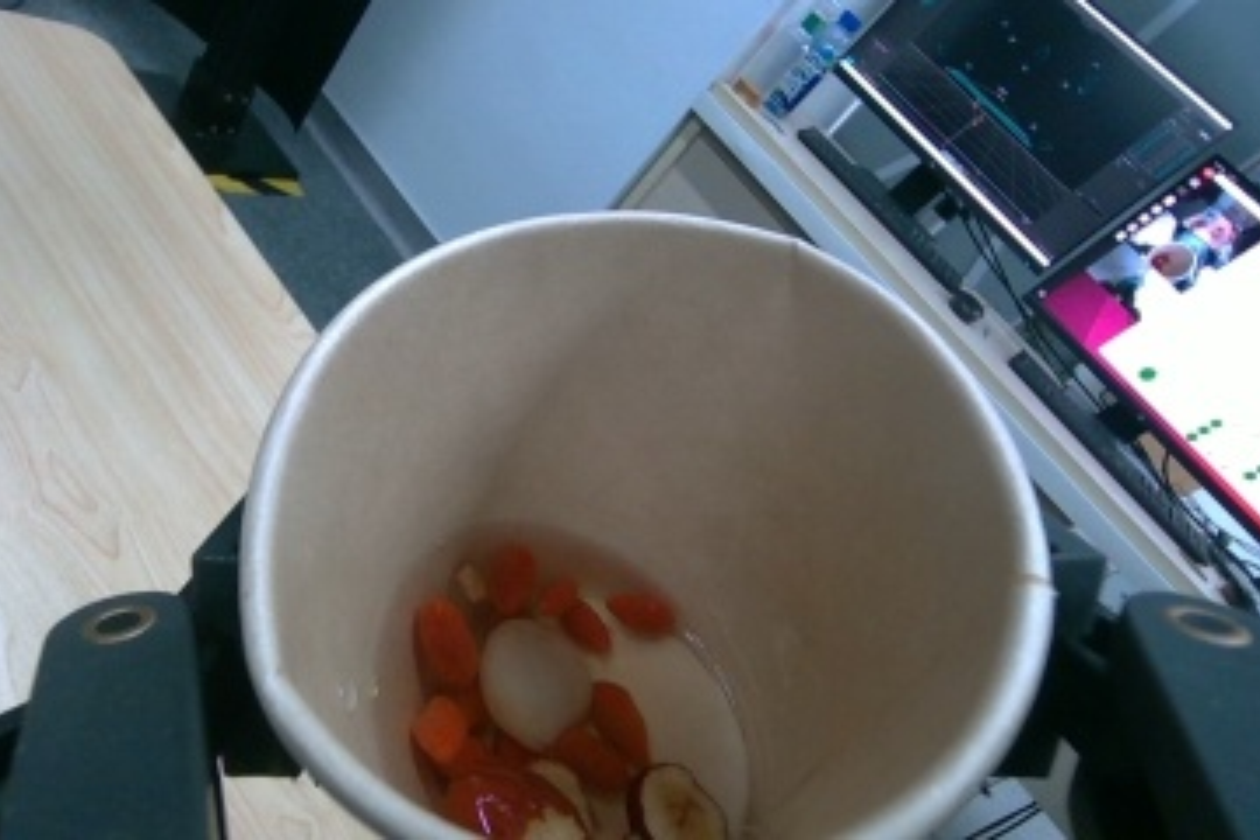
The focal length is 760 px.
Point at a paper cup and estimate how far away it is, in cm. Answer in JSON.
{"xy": [645, 526], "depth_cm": 13.4}
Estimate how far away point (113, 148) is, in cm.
50.3
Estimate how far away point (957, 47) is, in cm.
145.2
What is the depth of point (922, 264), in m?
1.387
